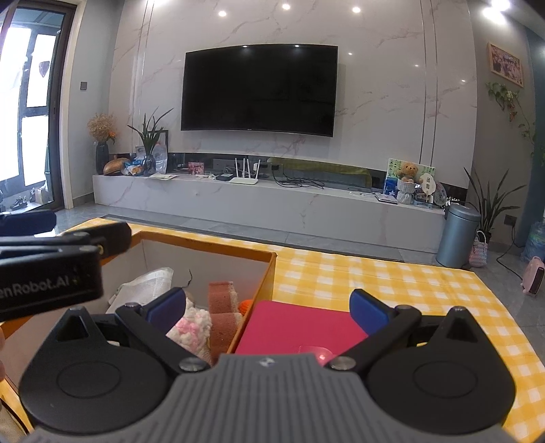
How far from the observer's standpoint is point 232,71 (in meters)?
1.595

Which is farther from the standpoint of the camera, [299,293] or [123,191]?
[123,191]

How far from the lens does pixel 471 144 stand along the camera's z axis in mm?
1412

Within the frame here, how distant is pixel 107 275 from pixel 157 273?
83 millimetres

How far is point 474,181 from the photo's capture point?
1491 millimetres

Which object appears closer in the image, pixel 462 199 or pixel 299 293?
pixel 299 293

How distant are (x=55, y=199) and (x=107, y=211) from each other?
0.727m

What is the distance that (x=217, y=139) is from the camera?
190.1cm

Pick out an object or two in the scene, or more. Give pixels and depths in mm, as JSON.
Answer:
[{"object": "yellow checked cloth", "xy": [392, 283], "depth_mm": 452}]

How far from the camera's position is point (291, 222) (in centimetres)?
172.2

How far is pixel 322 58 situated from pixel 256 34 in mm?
579

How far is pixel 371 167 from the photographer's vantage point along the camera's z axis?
1702mm

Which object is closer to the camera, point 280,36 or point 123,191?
point 280,36

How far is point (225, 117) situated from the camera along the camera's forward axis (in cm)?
173.1

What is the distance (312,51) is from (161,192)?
1.563 meters

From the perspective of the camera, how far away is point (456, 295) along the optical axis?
40.2 cm

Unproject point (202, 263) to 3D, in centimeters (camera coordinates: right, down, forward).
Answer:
(-8.9, 4.6, 33.3)

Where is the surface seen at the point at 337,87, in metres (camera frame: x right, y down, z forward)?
(0.485, -1.002, 1.560)
